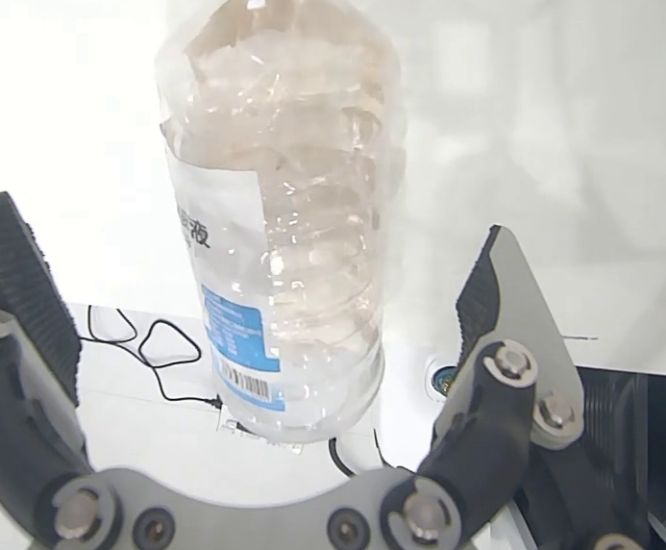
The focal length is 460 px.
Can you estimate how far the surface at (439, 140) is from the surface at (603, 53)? approx. 52 millimetres
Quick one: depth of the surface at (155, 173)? approx. 174 millimetres
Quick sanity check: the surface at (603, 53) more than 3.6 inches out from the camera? yes
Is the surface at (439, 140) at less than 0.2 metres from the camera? yes
